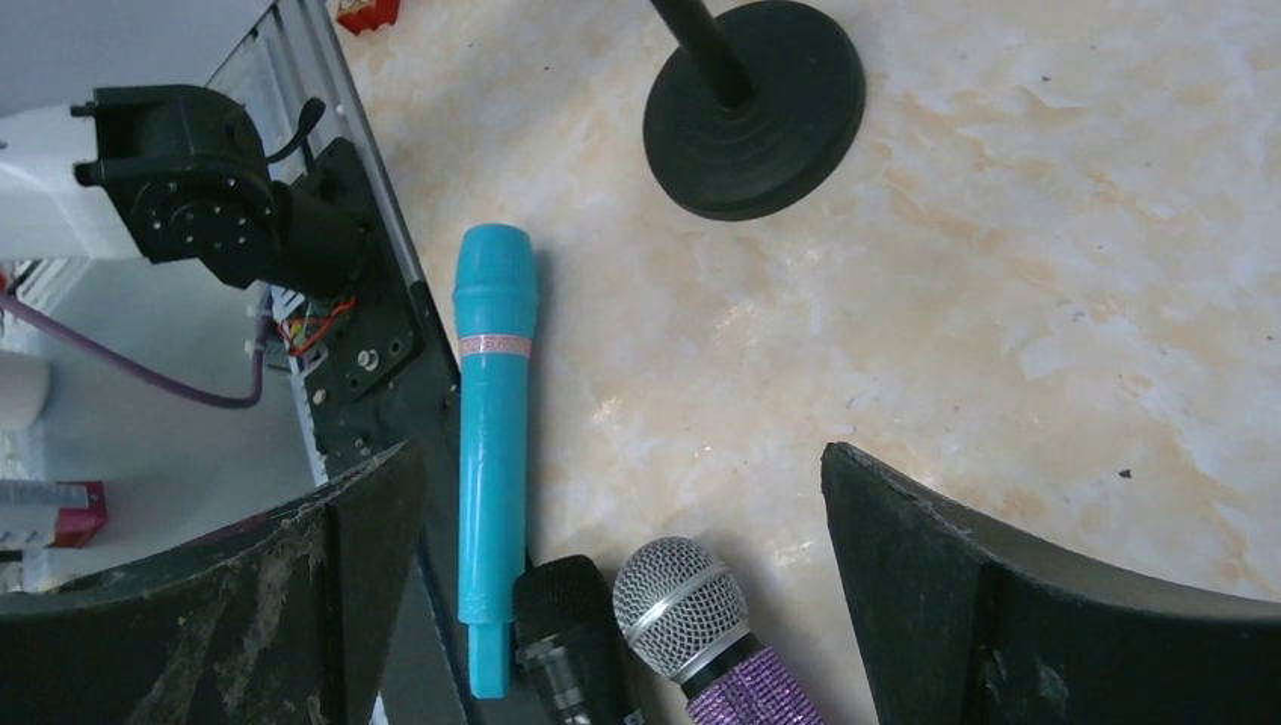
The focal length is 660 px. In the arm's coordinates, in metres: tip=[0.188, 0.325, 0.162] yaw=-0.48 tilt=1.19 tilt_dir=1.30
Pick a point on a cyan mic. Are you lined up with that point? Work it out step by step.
Cyan mic: pixel (491, 438)
Going straight down, the gripper lands at: (796, 499)
Offset right in the picture ≈ -0.142 m
Offset up in the picture ≈ 0.032 m
Picture right, in the arm's axes = (cos(yaw), sin(yaw)) = (cos(-0.48), sin(-0.48)) = (0.887, -0.462)
Picture up, in the arm's axes = (-sin(yaw), cos(yaw)) = (0.462, 0.887)
Move = offset right · picture right + offset up · picture up = -0.142 · (0.887, -0.462) + 0.032 · (0.462, 0.887) = (-0.111, 0.094) m
Target = tip + move = (0.188, 0.325) + (-0.111, 0.094) = (0.077, 0.419) m
Distance to move = √((-0.111)² + 0.094²) = 0.145 m
Lined up (within 0.02 m)? 0.145 ≥ 0.02, so no
